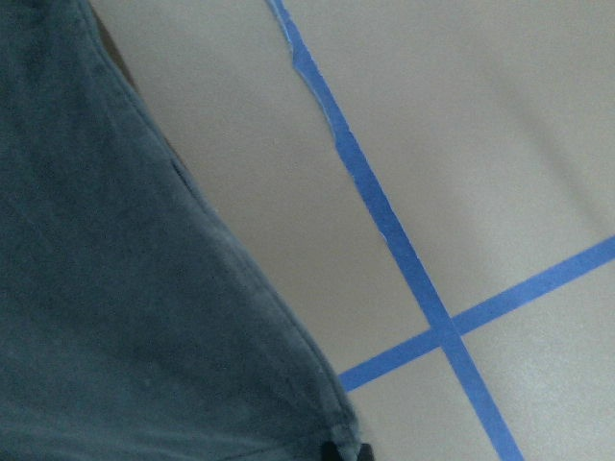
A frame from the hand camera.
The image puts the point at <369, 256> at a depth of 20.7 cm.
As the crow flies, the point at <535, 411> to the point at <36, 379> is 23.6 cm.
Measured point to point, the point at <298, 104> and the point at <54, 109> are 11.3 cm apart.
The distance from the camera to the point at <298, 104> is 20.2 cm.
The point at <24, 159> and the point at <369, 256> sit about 16.8 cm from each other.
